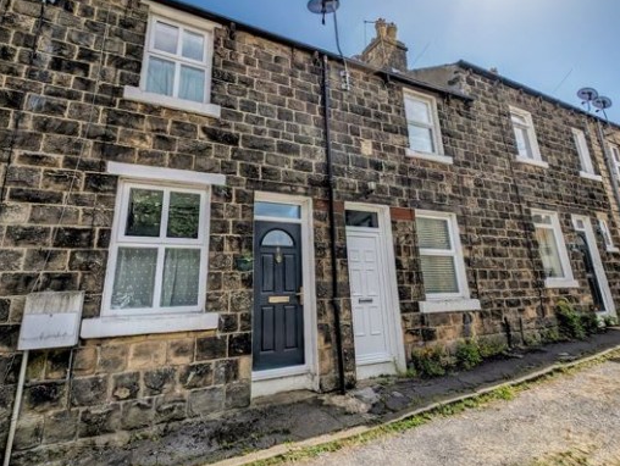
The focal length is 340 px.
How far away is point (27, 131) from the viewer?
3.88 meters

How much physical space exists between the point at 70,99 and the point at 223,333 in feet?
12.4

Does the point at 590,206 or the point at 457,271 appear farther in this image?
the point at 590,206

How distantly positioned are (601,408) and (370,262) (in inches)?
137

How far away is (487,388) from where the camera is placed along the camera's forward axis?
5.58 m

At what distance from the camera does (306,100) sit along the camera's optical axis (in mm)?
6086

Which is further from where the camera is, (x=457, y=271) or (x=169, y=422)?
(x=457, y=271)

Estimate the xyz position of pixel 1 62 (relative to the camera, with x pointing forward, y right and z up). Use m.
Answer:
(3.81, -3.92, 2.17)

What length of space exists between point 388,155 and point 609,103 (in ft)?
34.0

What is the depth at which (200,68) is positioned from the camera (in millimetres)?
5240

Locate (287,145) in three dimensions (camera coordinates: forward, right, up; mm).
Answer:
(5687, -411, 1547)

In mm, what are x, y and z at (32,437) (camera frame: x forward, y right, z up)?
(3707, -2944, -2112)

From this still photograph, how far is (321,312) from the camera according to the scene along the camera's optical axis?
5.62 metres

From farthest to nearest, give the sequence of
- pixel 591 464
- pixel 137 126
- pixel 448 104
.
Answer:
1. pixel 448 104
2. pixel 137 126
3. pixel 591 464

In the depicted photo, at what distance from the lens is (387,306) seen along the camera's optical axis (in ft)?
21.2

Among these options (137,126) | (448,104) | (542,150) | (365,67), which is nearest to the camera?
(137,126)

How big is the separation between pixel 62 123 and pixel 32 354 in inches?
109

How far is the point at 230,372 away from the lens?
4.78m

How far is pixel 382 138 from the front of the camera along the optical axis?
22.5 ft

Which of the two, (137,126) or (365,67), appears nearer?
(137,126)

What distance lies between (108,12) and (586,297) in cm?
1221

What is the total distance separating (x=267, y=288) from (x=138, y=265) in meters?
1.94

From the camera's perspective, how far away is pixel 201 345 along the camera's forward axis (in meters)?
4.65
